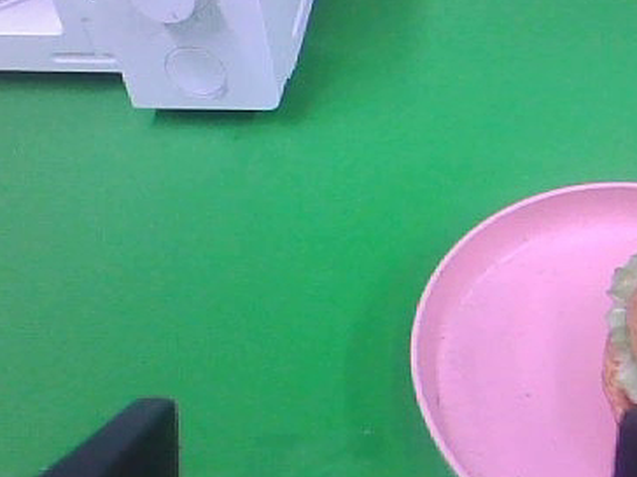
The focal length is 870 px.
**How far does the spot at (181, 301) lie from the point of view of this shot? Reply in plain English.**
Measured from the camera, the spot at (181, 301) is 45.6 cm away.

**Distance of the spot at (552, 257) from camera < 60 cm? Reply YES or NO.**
YES

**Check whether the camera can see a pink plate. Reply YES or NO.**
YES

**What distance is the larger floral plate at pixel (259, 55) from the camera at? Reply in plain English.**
I don't see any larger floral plate in this image.

